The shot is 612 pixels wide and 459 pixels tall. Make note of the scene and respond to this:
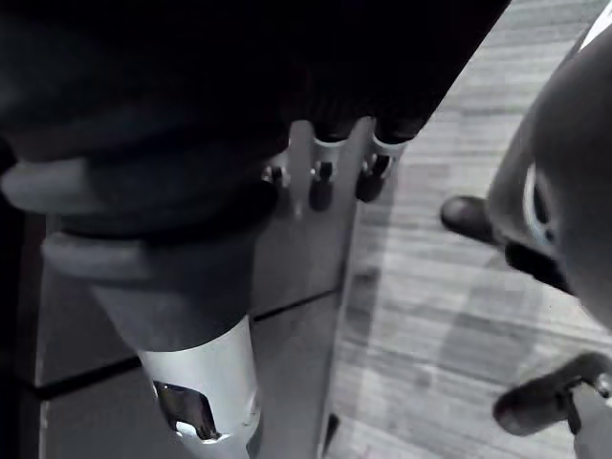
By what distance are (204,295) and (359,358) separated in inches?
24.72

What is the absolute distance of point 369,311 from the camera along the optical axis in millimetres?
613

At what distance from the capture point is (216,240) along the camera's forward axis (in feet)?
0.193

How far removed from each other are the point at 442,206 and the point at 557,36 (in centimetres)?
33.6

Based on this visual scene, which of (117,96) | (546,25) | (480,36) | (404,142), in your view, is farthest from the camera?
(546,25)

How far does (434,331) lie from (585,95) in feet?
1.821

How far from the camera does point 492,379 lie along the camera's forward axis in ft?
1.699

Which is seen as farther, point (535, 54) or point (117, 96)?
point (535, 54)

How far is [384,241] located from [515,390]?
34.2 centimetres

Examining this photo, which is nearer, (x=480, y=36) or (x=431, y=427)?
(x=480, y=36)

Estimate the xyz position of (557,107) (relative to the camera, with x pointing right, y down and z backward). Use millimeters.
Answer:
(83, -43, -93)

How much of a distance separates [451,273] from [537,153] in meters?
0.495

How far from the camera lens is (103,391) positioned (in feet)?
0.441

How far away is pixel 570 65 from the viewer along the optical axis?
9.1 cm

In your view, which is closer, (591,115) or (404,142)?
(591,115)

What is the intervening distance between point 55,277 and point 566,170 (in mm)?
184

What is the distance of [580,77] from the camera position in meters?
0.084

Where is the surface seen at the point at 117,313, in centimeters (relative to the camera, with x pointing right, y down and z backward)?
(-3.7, 1.5, -5.8)

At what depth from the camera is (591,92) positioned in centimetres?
7.9

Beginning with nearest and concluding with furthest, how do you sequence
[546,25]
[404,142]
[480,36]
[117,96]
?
[117,96] < [480,36] < [404,142] < [546,25]

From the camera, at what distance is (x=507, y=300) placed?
0.511 meters

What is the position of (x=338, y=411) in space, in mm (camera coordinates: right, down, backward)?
(85, 379, -641)

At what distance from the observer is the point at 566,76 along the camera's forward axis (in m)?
0.091
